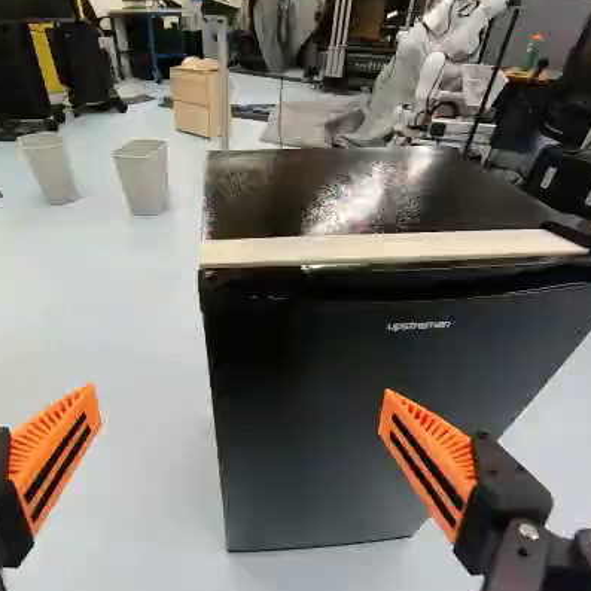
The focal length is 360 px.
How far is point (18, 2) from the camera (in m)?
2.836
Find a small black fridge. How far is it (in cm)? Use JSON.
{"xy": [456, 329], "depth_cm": 40.2}
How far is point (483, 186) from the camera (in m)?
0.531
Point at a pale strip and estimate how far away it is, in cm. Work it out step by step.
Position in the image: (492, 243)
Edge pixels: (201, 253), (573, 242)
Span in the image = sqrt((573 - 201)**2 + (253 - 242)**2) = 372 px
Physical span ~ 42.8 cm
Depth = focal length * physical span / span in the image = 360 * 42.8 / 372 = 41.4 cm
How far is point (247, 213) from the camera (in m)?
0.463
